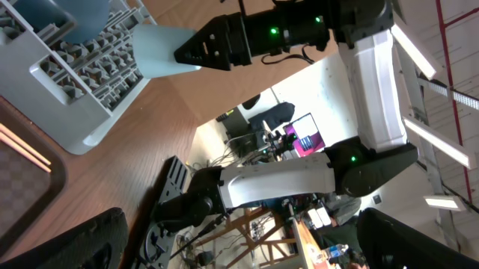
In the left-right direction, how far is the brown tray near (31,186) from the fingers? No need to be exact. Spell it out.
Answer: two hundred sixty-nine millimetres left
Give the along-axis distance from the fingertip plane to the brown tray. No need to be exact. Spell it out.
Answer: one hundred seventy-six millimetres
